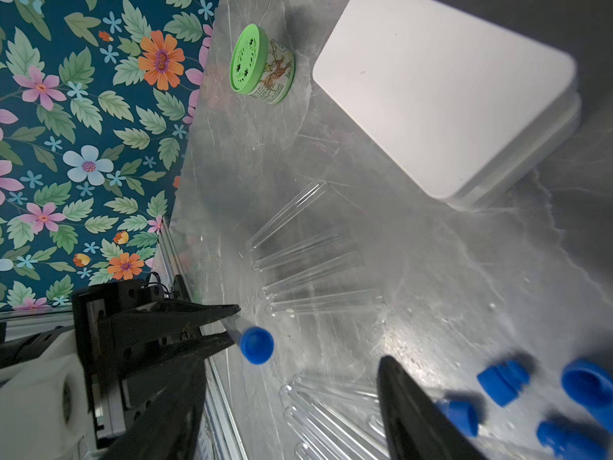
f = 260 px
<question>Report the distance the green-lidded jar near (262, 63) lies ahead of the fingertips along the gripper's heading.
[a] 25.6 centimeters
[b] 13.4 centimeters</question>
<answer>a</answer>
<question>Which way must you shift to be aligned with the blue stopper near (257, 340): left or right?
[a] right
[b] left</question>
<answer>b</answer>
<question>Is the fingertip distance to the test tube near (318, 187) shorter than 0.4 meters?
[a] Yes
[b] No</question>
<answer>a</answer>
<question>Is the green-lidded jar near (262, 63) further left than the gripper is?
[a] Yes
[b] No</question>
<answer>a</answer>
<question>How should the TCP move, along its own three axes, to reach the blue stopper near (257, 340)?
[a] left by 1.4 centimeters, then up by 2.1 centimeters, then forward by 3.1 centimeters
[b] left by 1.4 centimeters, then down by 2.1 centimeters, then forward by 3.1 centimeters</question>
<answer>b</answer>
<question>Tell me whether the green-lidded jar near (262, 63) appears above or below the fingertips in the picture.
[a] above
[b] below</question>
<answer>a</answer>
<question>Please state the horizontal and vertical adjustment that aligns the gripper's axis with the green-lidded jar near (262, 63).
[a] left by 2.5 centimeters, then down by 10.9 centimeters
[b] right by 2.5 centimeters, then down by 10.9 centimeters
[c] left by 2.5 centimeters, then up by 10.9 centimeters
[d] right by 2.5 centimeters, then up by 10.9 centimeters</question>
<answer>c</answer>
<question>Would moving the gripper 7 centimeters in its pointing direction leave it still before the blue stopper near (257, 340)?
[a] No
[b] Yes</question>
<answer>a</answer>
